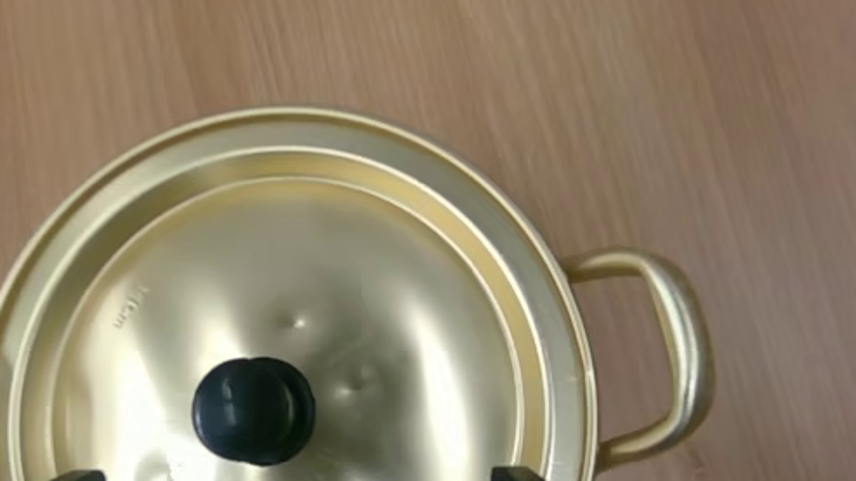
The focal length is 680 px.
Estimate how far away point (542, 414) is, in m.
0.179
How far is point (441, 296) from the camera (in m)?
0.188
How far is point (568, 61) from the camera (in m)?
0.268
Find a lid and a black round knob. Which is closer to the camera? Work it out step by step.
Lid: at (285, 322), depth ≈ 19.1 cm
Black round knob: at (254, 401), depth ≈ 16.0 cm
Compare the depths: 16.0 < 19.1
Answer: black round knob
